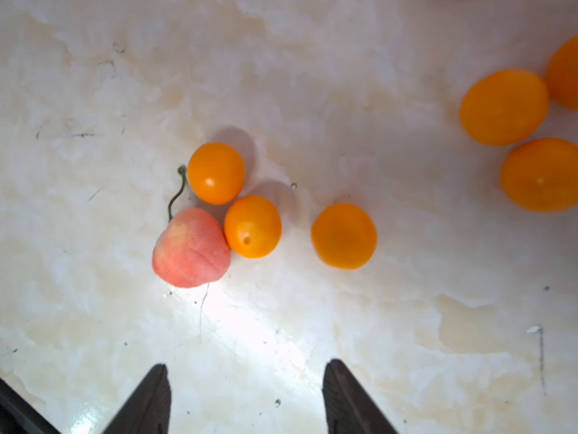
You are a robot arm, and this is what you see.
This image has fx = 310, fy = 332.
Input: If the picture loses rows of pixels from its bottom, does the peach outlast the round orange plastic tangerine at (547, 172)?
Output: no
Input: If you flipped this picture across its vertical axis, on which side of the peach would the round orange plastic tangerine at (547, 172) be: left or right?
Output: left
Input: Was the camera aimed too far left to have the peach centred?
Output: no
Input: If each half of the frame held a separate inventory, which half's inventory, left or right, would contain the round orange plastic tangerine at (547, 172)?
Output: right
